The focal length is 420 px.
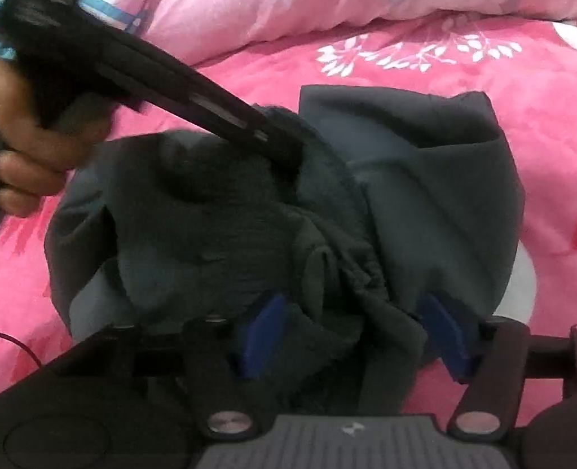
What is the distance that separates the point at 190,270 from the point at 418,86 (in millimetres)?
260

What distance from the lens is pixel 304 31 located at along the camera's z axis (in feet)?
1.297

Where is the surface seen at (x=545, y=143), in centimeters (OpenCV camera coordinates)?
(18.4, -6.4, 25.8)

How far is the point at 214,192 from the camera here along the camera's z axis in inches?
7.39

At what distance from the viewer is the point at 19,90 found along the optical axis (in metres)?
0.138

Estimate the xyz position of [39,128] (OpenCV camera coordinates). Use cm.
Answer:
(-10.7, -4.2, 15.2)

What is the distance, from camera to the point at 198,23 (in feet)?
1.338

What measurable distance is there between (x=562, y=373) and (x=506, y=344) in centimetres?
1.7

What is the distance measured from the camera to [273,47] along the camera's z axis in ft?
1.375

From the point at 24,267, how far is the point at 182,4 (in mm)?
322

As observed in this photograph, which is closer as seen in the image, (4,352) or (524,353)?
(524,353)

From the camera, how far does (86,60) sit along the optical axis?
0.129m

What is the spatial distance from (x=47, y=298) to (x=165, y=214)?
0.238 m

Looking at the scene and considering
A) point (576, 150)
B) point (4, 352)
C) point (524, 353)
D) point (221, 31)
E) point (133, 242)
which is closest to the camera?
point (524, 353)

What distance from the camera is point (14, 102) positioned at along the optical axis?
0.454 ft

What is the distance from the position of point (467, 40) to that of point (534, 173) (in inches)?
6.84

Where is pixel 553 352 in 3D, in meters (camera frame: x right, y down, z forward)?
(0.057, 0.028, 0.077)

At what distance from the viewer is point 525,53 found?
31.3 centimetres

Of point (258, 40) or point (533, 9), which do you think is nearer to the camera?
point (533, 9)

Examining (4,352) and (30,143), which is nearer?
(30,143)

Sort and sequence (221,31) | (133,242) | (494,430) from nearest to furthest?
(494,430) < (133,242) < (221,31)

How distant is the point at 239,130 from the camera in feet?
0.566

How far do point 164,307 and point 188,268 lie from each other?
0.063 ft
